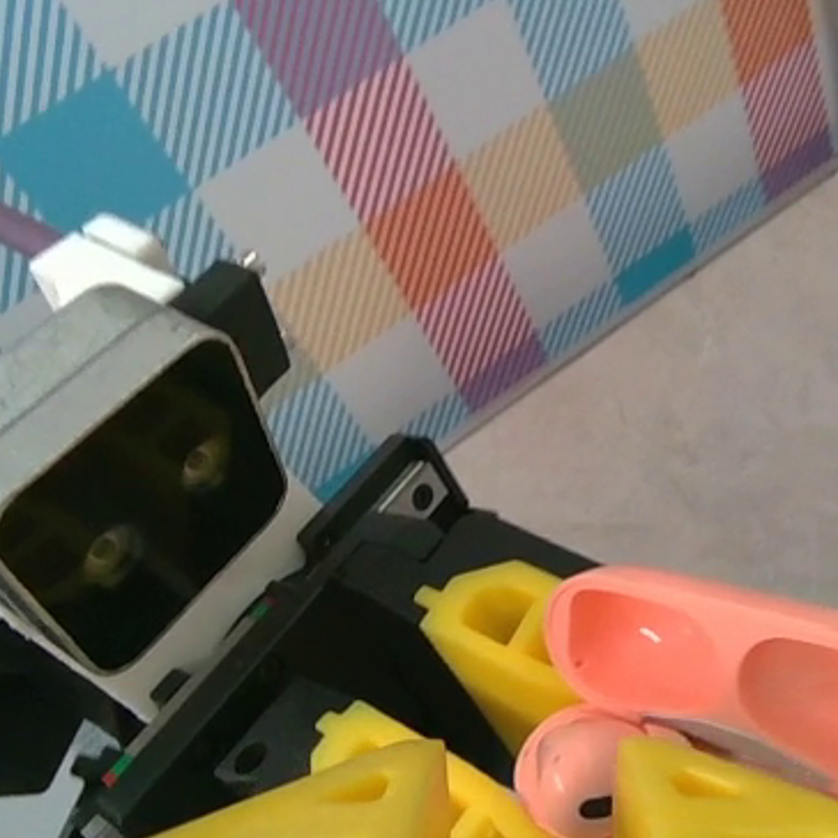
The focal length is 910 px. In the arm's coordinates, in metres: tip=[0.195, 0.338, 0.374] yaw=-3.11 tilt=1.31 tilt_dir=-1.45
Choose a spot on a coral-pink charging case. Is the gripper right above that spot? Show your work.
Coral-pink charging case: pixel (825, 696)
Where the gripper would land: below the picture
Error right in the picture ≈ 0.031 m
Error up in the picture ≈ 0.018 m
Picture right, in the arm's axes = (cos(yaw), sin(yaw)) = (cos(-3.11), sin(-3.11)) = (-1.000, -0.032)
Picture up, in the arm's axes = (-sin(yaw), cos(yaw)) = (0.032, -1.000)
Move = error right × picture right + error up × picture up = 0.031 × (-1.000, -0.032) + 0.018 × (0.032, -1.000) = (-0.030, -0.019) m
New position = tip + move = (0.195, 0.338) + (-0.030, -0.019) = (0.165, 0.319) m
Distance to move = √((-0.030)² + (-0.019)²) = 0.036 m
Lined up (within 0.02 m)? 0.036 ≥ 0.02, so no
